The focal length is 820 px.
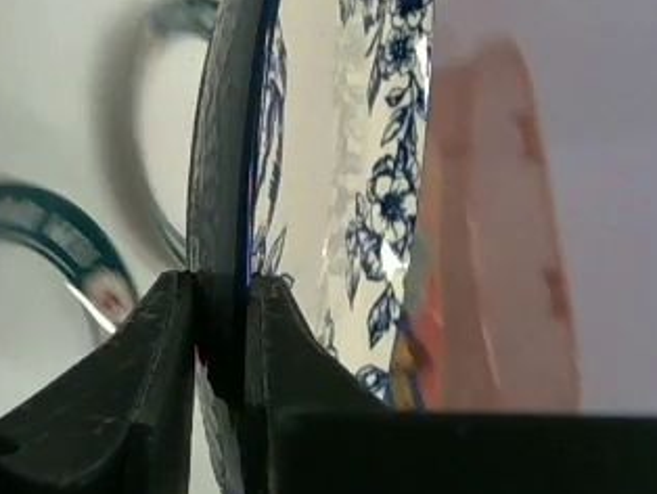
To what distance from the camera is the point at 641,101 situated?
3.155 ft

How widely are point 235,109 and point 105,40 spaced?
368 mm

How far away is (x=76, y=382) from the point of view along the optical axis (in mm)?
91

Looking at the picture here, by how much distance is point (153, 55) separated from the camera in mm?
503

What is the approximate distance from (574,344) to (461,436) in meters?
0.909

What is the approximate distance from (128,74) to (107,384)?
422mm

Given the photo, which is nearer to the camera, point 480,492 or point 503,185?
point 480,492

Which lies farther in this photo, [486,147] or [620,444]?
[486,147]

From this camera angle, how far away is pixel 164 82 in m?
0.515

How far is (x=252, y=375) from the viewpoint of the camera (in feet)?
0.315

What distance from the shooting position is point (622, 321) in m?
0.985

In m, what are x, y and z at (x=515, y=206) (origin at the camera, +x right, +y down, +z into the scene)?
(0.199, -0.045, 0.898)

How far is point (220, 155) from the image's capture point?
13.7cm

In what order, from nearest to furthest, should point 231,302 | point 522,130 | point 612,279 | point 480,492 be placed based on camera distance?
point 480,492 → point 231,302 → point 522,130 → point 612,279

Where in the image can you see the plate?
(346, 42)

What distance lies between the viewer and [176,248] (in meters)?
0.499

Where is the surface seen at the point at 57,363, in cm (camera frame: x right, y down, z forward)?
(-13.7, 5.9, 40.7)
